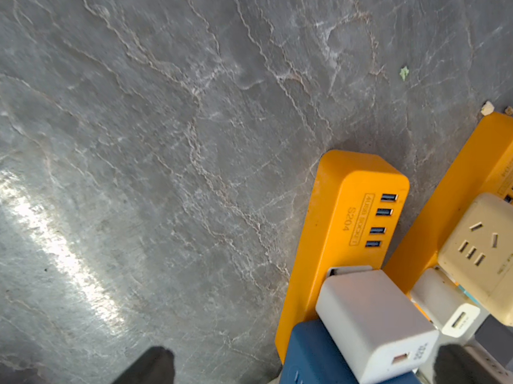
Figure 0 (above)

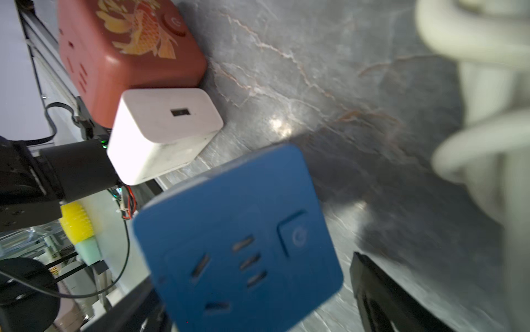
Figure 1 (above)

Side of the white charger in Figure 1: left.
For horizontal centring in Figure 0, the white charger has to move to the left.
